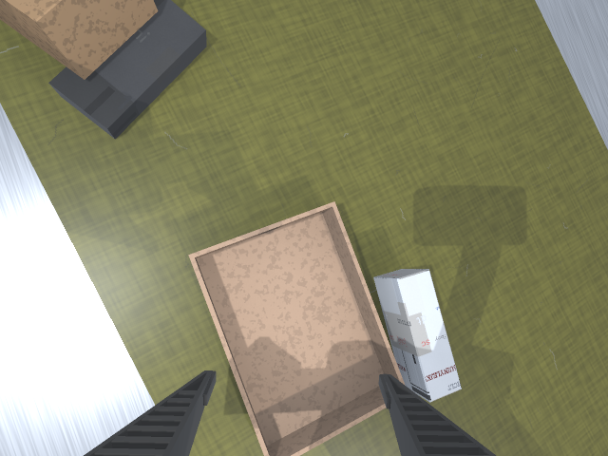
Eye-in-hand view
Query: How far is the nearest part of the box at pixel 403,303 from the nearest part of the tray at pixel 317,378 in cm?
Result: 0.8
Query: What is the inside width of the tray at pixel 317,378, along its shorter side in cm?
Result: 8.5
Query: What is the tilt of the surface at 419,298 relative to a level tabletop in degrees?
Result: 0
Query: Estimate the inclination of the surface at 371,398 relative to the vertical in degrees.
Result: 0
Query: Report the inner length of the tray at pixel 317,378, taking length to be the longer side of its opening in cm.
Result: 11.9
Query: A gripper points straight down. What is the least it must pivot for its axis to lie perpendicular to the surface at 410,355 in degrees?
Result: 90
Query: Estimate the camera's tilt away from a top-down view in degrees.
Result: 15
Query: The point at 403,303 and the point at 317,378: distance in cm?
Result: 7.2
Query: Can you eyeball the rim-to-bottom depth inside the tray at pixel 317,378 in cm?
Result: 2.2
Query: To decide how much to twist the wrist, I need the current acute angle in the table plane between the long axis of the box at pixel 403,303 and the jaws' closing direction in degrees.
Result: 74
